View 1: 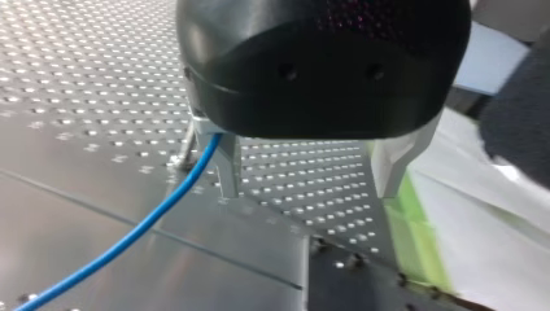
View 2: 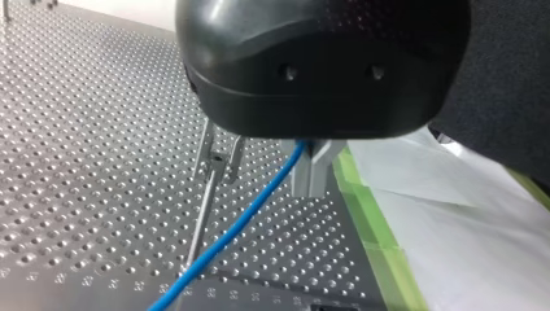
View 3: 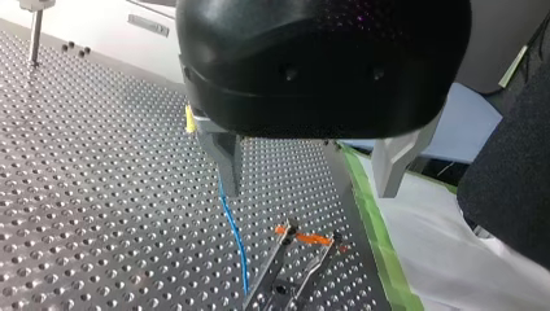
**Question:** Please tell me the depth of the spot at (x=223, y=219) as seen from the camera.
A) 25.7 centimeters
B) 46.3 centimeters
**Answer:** B

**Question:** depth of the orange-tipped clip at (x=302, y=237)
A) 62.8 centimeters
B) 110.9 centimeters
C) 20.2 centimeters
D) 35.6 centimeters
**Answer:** C

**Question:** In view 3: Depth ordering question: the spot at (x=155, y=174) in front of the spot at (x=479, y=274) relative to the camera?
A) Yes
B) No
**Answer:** A

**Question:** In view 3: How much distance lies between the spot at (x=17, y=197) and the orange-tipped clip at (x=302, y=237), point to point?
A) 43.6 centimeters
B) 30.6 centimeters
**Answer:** B

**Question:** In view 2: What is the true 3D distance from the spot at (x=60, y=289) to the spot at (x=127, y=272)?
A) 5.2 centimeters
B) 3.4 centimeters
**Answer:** A

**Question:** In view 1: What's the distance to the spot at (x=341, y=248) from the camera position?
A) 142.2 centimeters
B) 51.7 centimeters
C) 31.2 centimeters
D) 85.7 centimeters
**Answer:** C

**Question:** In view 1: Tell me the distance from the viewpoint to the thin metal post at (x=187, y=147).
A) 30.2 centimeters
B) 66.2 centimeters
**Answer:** A

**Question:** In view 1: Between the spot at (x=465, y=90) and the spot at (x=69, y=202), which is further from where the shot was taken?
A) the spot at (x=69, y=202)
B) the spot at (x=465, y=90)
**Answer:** B

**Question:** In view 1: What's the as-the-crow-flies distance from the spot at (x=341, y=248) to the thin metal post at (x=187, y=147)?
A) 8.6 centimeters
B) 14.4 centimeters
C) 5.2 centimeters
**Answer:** B

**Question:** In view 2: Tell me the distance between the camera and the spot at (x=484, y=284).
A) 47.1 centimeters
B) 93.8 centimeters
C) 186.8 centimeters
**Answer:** A

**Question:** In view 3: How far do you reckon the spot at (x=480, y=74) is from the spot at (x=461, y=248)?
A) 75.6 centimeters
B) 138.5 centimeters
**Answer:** A

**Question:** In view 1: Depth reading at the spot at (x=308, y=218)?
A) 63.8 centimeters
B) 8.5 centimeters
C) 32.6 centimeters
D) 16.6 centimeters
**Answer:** C

